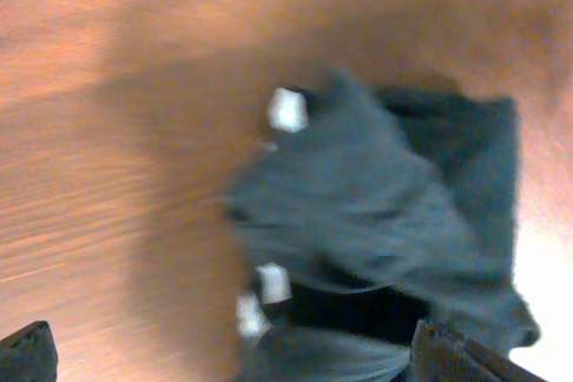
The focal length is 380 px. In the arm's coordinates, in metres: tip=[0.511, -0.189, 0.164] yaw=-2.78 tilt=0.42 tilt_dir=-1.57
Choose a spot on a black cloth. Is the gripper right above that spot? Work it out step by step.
Black cloth: at (373, 204)
Where the gripper would land: (196, 238)
Gap right in the picture ~ 0.084 m
Gap up in the picture ~ 0.028 m
Picture right, in the arm's axes = (cos(yaw), sin(yaw)) = (cos(-2.78), sin(-2.78)) = (-0.935, -0.354)
Picture up, in the arm's axes = (-sin(yaw), cos(yaw)) = (0.354, -0.935)
Move = gap right * picture right + gap up * picture up = 0.084 * (-0.935, -0.354) + 0.028 * (0.354, -0.935) = (-0.069, -0.056) m
New position = tip + move = (0.511, -0.189) + (-0.069, -0.056) = (0.442, -0.245) m
Distance to move = sqrt((-0.069)**2 + (-0.056)**2) = 0.089 m
Lined up (within 0.02 m)? 0.089 >= 0.02, so no
